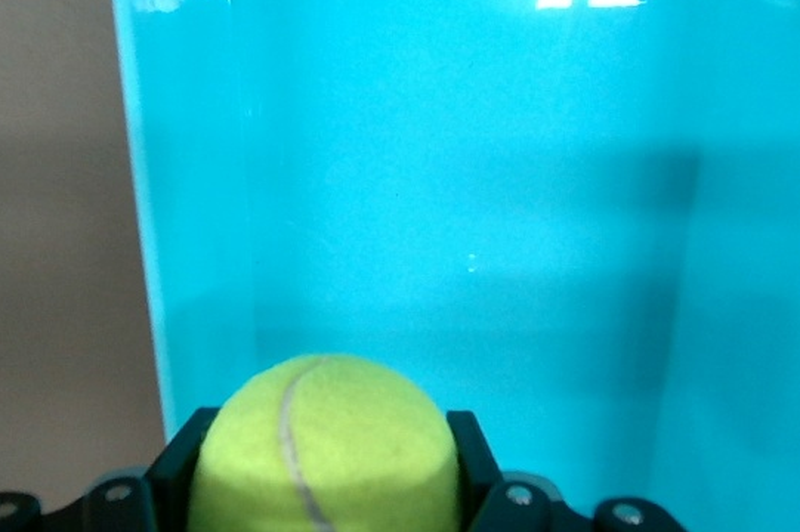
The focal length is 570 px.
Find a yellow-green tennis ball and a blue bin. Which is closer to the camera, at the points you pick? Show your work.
Yellow-green tennis ball: at (324, 481), depth ~ 11.0 cm
Blue bin: at (496, 136), depth ~ 29.2 cm
Comparison: 11.0 < 29.2
Closer: yellow-green tennis ball
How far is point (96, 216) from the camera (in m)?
0.299
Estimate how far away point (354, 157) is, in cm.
29.3
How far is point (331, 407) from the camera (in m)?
0.125
